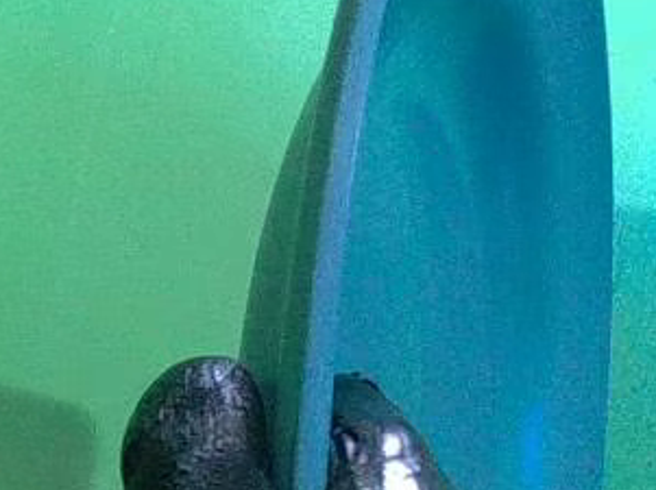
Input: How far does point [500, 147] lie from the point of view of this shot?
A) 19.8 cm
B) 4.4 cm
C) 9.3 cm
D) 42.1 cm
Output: A
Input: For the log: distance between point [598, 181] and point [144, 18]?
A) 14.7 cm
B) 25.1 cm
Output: B
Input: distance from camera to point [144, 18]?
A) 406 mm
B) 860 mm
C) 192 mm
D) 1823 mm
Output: A
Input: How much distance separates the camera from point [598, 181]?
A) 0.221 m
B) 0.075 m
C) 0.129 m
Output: A
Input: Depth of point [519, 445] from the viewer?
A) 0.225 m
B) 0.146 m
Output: A
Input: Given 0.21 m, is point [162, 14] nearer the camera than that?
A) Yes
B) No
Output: B
